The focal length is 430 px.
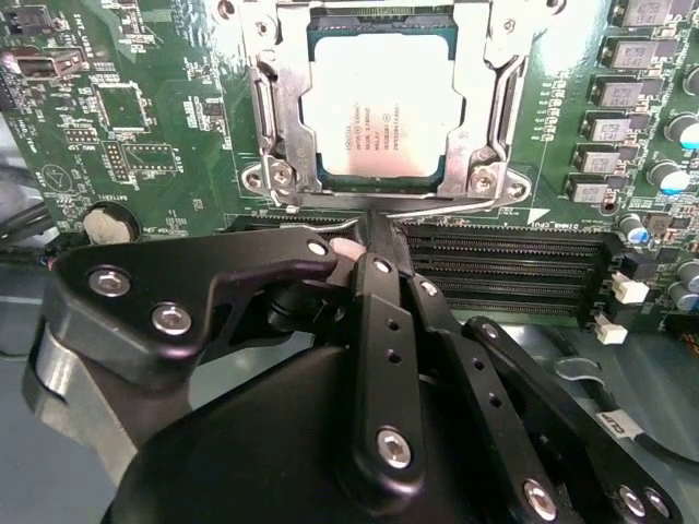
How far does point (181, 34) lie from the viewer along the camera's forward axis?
0.137 m

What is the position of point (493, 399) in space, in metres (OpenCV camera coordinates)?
(0.029, 0.028, 0.087)

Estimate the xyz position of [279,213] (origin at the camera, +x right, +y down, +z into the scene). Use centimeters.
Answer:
(-2.7, -1.8, 17.1)

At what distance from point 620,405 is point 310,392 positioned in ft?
0.452

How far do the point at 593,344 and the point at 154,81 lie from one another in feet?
0.647

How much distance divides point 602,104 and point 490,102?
3.1 cm

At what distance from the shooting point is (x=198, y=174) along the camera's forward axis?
166 mm

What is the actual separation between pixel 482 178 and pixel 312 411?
104mm

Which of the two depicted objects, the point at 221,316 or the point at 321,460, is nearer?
the point at 321,460

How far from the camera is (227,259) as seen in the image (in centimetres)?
9.0

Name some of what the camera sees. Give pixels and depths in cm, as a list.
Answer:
- cpu (378,107): 13.4 cm

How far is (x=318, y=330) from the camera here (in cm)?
11.3

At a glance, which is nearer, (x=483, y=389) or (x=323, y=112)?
(x=483, y=389)

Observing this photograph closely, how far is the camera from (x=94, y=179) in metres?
0.174

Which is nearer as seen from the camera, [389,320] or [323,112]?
[389,320]

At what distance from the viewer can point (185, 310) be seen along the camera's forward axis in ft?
0.239

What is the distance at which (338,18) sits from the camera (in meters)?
0.123

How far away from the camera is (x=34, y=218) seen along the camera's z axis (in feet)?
0.664
